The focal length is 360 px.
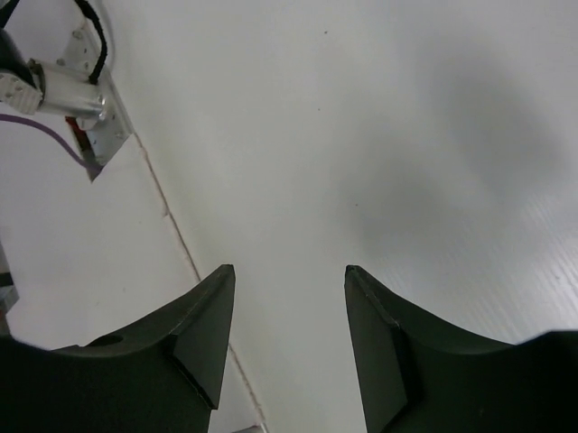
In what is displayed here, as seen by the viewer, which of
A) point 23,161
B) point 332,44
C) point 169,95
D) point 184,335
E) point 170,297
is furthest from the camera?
point 23,161

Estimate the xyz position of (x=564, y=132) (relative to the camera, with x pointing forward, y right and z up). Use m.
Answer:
(0.242, 0.185, 0.061)

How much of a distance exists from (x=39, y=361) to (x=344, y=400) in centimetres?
36.3

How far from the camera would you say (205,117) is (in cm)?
41.7

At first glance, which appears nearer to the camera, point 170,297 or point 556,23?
point 556,23

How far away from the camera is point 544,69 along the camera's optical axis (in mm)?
245

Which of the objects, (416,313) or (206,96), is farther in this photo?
(206,96)

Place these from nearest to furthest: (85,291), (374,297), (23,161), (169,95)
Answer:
(374,297), (169,95), (85,291), (23,161)

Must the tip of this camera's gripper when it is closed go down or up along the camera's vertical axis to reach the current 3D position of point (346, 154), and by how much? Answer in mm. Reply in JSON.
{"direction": "up", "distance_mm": 83}

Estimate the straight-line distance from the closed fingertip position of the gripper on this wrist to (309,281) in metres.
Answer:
0.218

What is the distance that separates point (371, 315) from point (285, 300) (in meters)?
0.290

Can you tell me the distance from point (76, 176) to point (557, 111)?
62.9 cm

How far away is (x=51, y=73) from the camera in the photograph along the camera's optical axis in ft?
1.473

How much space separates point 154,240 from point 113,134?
165 millimetres

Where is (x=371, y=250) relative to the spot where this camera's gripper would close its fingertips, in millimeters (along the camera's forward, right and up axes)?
(175, 72, -5)

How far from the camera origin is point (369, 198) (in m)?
0.321

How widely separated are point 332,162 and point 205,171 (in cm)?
16.8

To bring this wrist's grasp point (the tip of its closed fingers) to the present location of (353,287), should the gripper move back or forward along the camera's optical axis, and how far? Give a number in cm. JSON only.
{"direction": "back", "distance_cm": 2.1}

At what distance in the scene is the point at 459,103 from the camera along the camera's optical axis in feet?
0.902

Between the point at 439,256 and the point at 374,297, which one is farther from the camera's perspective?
the point at 439,256

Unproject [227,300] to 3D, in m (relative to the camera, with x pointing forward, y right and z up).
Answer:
(0.130, -0.025, -0.029)

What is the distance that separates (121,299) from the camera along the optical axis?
0.536 m

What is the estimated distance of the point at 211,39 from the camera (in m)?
0.401

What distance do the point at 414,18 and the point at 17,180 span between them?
2.491ft

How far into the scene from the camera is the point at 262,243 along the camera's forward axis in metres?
0.389

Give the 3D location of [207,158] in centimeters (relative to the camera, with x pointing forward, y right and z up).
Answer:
(42.1, -10.5, 7.4)

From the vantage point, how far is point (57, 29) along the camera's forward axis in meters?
0.554
